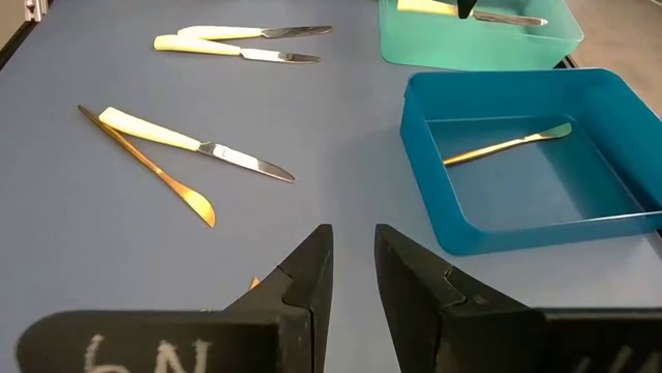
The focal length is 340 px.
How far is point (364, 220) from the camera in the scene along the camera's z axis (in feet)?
1.064

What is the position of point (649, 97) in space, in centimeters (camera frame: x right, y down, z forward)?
(178.8, -48.0, 185.6)

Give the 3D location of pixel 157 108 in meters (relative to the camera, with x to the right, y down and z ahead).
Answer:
(-0.193, -0.086, 0.379)

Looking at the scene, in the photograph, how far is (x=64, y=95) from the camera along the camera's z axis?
1.242 feet

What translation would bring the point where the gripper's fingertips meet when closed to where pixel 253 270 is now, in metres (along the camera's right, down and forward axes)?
(-0.074, 0.055, 0.179)

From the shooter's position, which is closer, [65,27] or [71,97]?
[71,97]

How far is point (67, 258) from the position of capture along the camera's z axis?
0.280 meters

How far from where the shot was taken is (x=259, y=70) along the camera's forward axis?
429 mm

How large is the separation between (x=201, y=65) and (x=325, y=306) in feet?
1.400

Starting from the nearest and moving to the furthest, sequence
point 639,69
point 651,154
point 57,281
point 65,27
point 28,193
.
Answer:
1. point 57,281
2. point 28,193
3. point 651,154
4. point 65,27
5. point 639,69

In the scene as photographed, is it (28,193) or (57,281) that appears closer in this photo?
(57,281)

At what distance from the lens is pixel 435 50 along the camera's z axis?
44.1 centimetres

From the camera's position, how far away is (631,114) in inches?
14.23

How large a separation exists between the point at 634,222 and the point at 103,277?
456 millimetres

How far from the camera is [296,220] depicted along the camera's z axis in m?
0.318

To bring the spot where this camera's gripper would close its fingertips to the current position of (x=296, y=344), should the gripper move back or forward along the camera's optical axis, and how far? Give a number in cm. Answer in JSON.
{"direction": "back", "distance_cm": 7.1}

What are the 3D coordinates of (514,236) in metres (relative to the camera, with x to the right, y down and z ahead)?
(0.156, 0.044, 0.280)

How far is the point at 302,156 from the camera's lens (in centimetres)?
35.9

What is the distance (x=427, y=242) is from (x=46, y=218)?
347mm

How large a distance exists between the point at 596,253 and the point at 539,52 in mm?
261

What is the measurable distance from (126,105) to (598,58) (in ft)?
8.555

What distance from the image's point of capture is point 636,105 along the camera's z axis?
357mm

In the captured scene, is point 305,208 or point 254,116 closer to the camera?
point 305,208

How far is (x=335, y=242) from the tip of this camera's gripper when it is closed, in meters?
0.203

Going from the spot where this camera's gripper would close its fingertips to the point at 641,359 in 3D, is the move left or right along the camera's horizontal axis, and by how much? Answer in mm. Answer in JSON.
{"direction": "right", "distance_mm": 23}

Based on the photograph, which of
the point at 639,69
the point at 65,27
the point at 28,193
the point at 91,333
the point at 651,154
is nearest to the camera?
the point at 91,333

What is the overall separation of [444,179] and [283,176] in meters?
0.154
